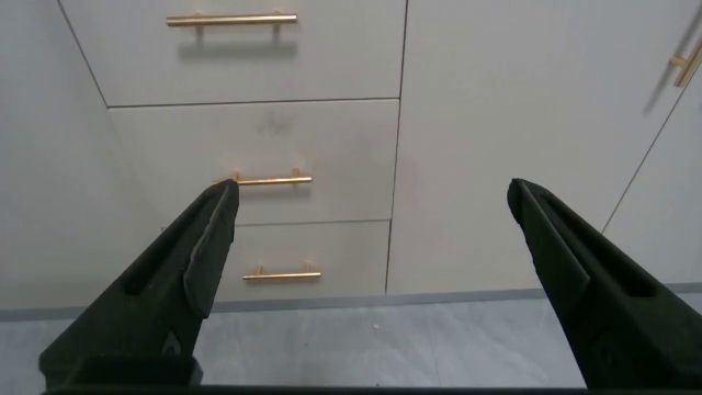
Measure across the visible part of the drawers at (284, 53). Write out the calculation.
True span ≈ 39.9 cm
Edges: (86, 53), (398, 53)
Span in the image = 398 - 86 = 312 px
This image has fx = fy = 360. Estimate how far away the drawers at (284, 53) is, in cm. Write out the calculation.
Distance = focal length * true span / span in the image = 360 * 39.9 / 312 = 46.0 cm
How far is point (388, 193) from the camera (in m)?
0.619
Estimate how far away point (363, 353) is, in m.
0.742
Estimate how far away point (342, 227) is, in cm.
66.6
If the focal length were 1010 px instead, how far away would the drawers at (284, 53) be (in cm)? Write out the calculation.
Distance = focal length * true span / span in the image = 1010 * 39.9 / 312 = 129.2 cm
